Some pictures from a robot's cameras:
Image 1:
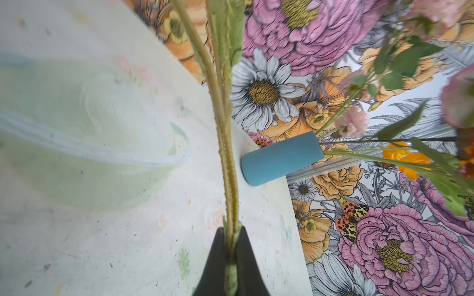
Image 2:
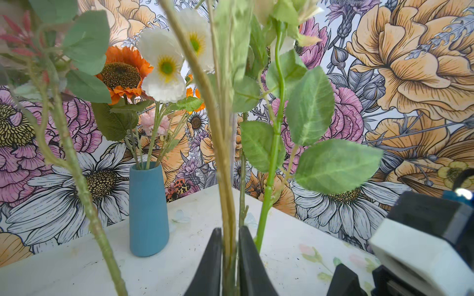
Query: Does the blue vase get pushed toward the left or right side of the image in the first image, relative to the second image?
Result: right
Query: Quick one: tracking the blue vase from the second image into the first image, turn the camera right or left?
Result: right
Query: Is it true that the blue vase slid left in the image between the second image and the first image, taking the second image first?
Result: no
